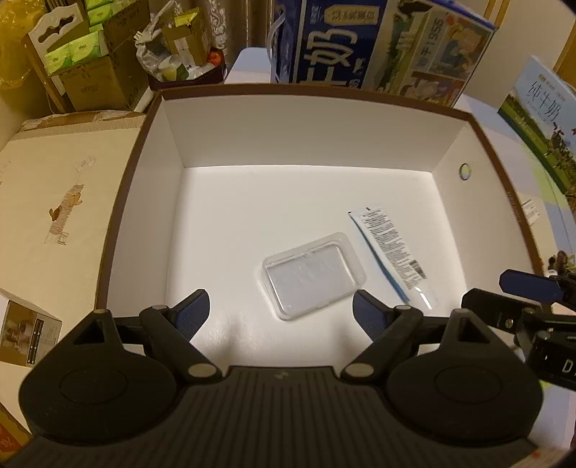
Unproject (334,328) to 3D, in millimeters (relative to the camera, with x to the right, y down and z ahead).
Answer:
(50, 95, 240)

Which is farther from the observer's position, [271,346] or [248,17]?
[248,17]

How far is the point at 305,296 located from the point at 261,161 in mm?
163

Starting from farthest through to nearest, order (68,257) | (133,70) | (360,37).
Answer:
(133,70) > (68,257) > (360,37)

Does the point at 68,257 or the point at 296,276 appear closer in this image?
the point at 296,276

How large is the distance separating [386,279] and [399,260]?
2.4cm

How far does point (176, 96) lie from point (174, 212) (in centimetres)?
12.2

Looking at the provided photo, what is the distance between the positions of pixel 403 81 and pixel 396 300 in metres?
0.27

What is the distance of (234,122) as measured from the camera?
0.25 metres

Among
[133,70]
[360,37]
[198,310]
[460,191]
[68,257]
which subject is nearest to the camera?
[198,310]

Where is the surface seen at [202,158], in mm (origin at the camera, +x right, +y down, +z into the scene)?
(-93, -82, 296)

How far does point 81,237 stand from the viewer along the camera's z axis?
0.55 meters

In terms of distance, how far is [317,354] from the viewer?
0.23 m

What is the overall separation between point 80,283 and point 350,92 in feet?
2.17

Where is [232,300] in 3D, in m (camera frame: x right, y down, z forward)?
(-0.048, 0.068, 0.247)

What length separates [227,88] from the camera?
21.8 cm

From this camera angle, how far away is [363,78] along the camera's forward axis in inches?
10.82

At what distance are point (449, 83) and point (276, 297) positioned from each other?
14.60 inches

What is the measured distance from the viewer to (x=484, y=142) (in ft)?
0.73

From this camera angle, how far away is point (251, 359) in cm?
22.3

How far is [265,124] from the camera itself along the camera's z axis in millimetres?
258

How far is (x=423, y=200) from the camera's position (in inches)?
12.42
